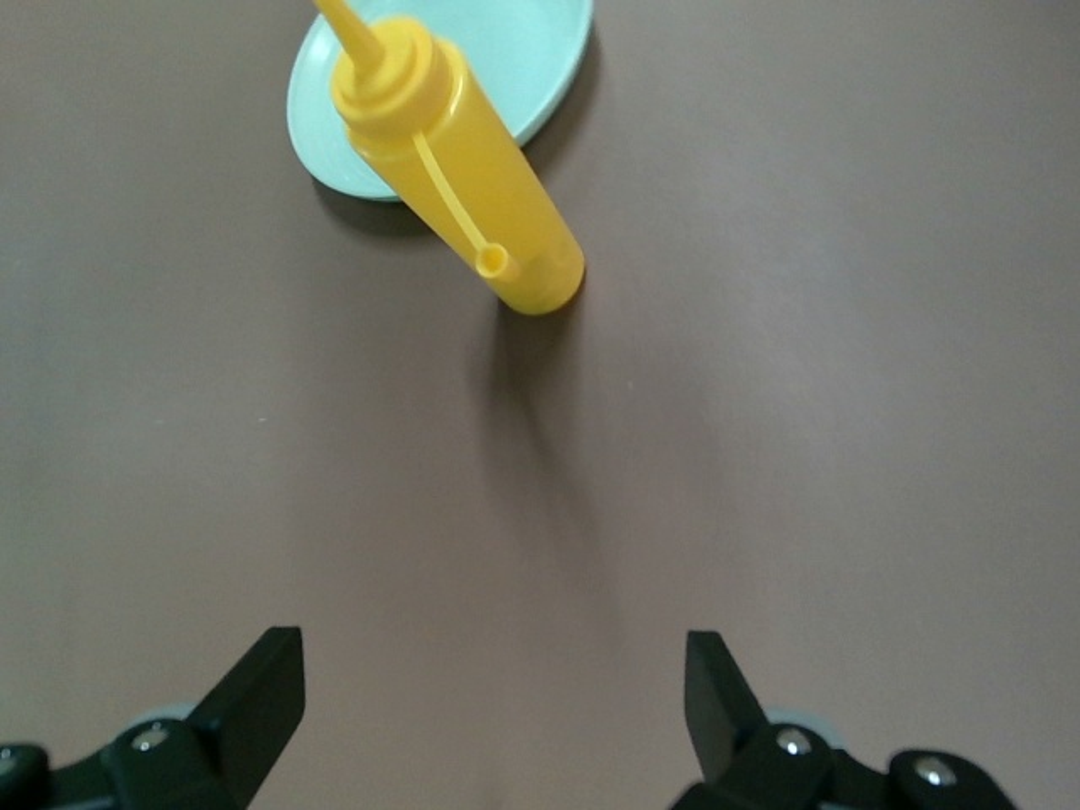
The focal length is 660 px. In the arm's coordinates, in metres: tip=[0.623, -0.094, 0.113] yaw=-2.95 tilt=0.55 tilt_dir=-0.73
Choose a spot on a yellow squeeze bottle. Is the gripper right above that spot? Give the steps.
Yellow squeeze bottle: pixel (426, 127)
Where the gripper would land: (617, 633)
Gap right in the picture ≈ -0.020 m
Gap up in the picture ≈ 0.155 m
Picture right, in the arm's axes = (cos(yaw), sin(yaw)) = (cos(-2.95), sin(-2.95)) = (-0.982, -0.190)
Picture up, in the arm's axes = (-sin(yaw), cos(yaw)) = (0.190, -0.982)
Move = gap right × picture right + gap up × picture up = -0.020 × (-0.982, -0.190) + 0.155 × (0.190, -0.982) = (0.049, -0.148) m
New position = tip + move = (0.623, -0.094) + (0.049, -0.148) = (0.672, -0.242) m
Distance to move = √(0.049² + (-0.148)²) = 0.156 m
Lined up (within 0.02 m)? 0.156 ≥ 0.02, so no
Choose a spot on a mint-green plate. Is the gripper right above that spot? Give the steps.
Mint-green plate: pixel (523, 46)
Where the gripper would land: (617, 633)
Gap right in the picture ≈ -0.036 m
Gap up in the picture ≈ 0.320 m
Picture right, in the arm's axes = (cos(yaw), sin(yaw)) = (cos(-2.95), sin(-2.95)) = (-0.982, -0.190)
Picture up, in the arm's axes = (-sin(yaw), cos(yaw)) = (0.190, -0.982)
Move = gap right × picture right + gap up × picture up = -0.036 × (-0.982, -0.190) + 0.320 × (0.190, -0.982) = (0.096, -0.307) m
New position = tip + move = (0.623, -0.094) + (0.096, -0.307) = (0.719, -0.401) m
Distance to move = √(0.096² + (-0.307)²) = 0.322 m
Lined up (within 0.02 m)? 0.322 ≥ 0.02, so no
